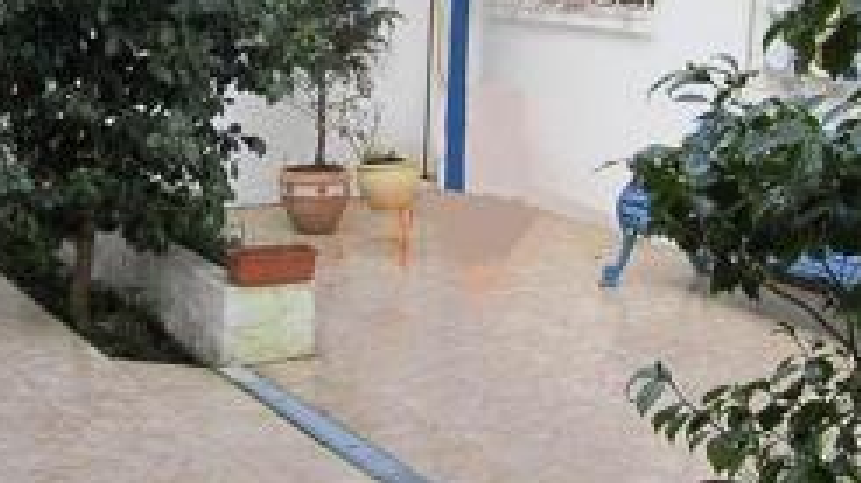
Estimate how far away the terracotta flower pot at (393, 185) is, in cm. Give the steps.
Edges: (357, 184), (422, 184)
True size: about 33.9 cm
Size in pixels = 422 - 357 = 65 px
Focal length: about 1550 px
Distance = focal length * true size / size in pixels = 1550 * 33.9 / 65 = 808.4 cm
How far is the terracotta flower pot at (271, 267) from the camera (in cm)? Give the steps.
Edges: (225, 266), (317, 262)
True size: about 31.9 cm
Size in pixels = sqrt((317 - 225)^2 + (266 - 262)^2) = 92 px
Distance = focal length * true size / size in pixels = 1550 * 31.9 / 92 = 537.4 cm
